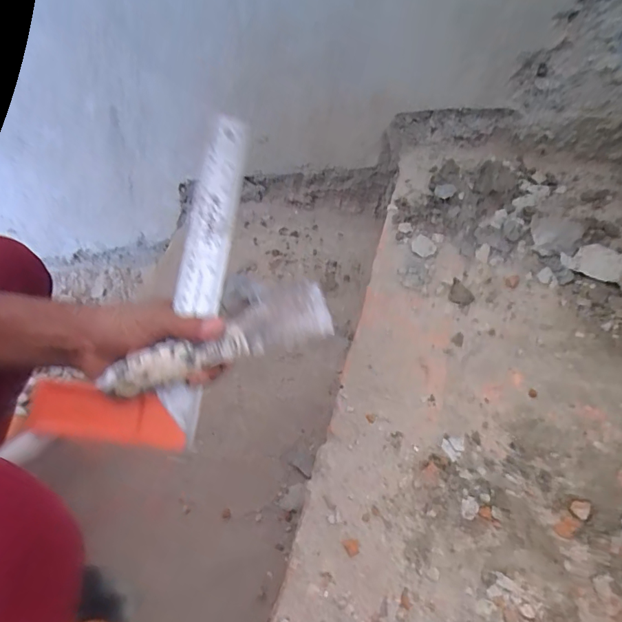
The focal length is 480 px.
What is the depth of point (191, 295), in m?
0.403
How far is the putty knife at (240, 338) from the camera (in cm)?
40.1
